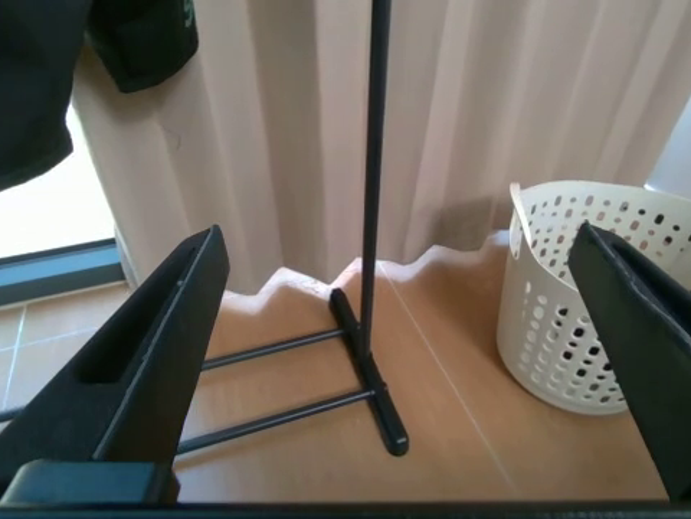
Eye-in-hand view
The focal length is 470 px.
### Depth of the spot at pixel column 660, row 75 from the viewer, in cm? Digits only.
106.8

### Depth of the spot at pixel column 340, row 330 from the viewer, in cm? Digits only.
104.4

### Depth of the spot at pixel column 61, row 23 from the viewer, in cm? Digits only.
44.3

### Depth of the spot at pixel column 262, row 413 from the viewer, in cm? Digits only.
91.9

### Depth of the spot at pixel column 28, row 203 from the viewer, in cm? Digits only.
108.3

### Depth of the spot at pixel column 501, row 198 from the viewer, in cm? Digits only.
115.0

